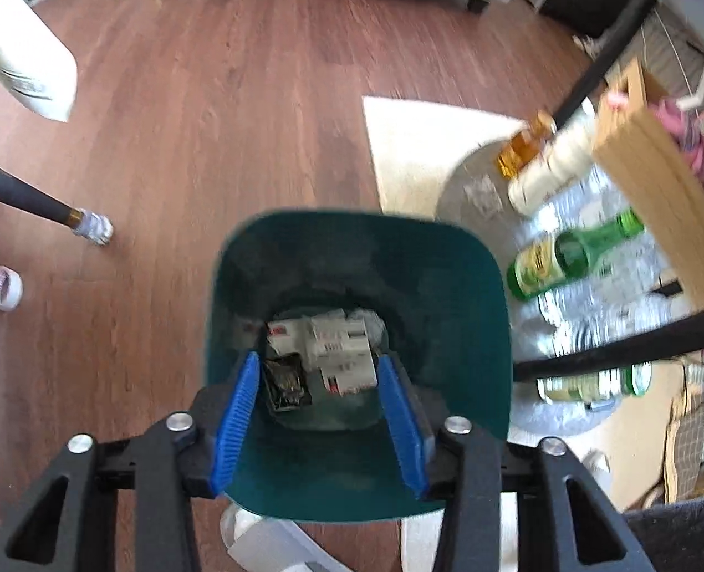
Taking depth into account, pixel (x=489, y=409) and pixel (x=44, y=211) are 57.1 centimetres apart.
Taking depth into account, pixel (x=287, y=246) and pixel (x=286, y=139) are 36.3 centimetres apart.
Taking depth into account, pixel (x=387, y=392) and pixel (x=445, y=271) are 22.8 centimetres apart.
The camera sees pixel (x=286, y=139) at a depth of 57.0 centimetres.
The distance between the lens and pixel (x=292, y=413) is 44.8 centimetres.
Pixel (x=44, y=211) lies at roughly 31.6 centimetres from the camera.
